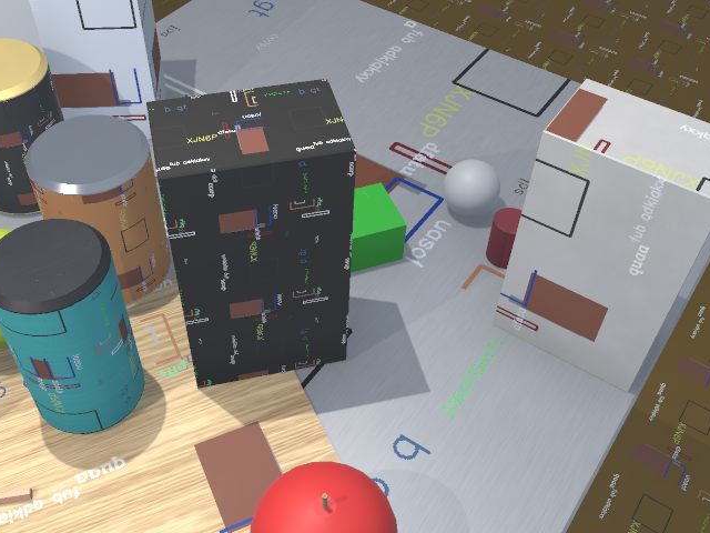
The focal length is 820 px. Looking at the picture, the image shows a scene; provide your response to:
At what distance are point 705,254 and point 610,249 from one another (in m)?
0.189

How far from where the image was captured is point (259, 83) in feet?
2.395

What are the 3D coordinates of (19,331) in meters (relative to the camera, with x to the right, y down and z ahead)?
(-0.170, 0.033, 0.408)

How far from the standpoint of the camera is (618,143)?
428mm

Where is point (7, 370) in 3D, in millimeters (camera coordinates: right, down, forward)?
(-221, 66, 513)

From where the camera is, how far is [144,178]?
0.495 metres

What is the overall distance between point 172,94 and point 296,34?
5.71 inches

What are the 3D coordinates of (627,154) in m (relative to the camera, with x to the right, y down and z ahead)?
(0.139, -0.057, 0.422)

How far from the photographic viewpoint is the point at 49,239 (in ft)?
1.389

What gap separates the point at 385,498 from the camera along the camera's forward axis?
411mm

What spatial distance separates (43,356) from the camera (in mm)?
422

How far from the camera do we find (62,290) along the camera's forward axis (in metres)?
0.401

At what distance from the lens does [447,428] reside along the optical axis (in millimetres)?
500

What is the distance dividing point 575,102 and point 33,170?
0.313 m

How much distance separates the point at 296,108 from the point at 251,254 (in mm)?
80

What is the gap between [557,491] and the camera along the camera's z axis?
1.558ft

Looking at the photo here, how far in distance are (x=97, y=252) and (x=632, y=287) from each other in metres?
0.295
